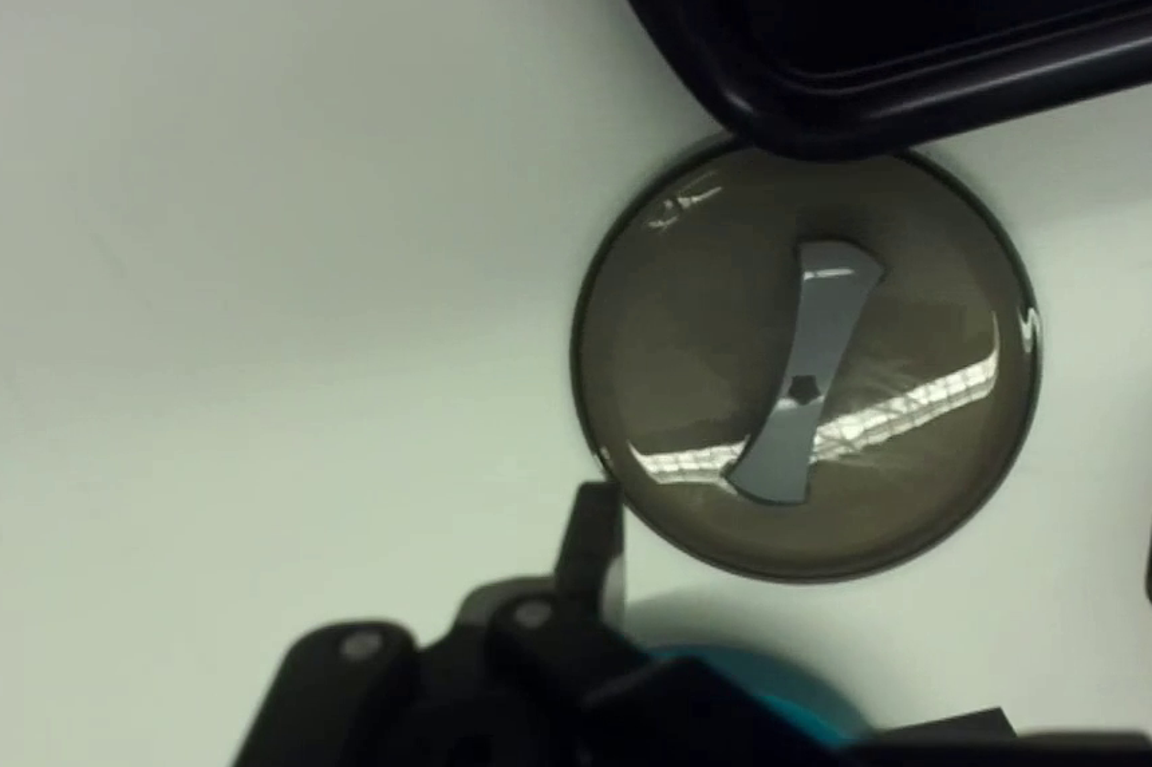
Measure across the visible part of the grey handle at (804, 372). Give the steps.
Physical size ≈ 6.8 cm
Opposite edges: (765, 502), (845, 242)
Apparent size = √((845 - 765)² + (502 - 242)²) = 272 px
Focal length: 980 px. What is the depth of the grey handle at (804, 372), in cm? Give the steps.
Depth = focal length × physical size / apparent size = 980 × 6.8 / 272 = 24.5 cm
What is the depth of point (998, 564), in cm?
25.5
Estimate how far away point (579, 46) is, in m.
0.224
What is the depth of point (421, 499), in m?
0.259
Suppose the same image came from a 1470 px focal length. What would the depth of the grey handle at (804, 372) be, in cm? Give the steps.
Depth = focal length × physical size / apparent size = 1470 × 6.8 / 272 = 36.8 cm
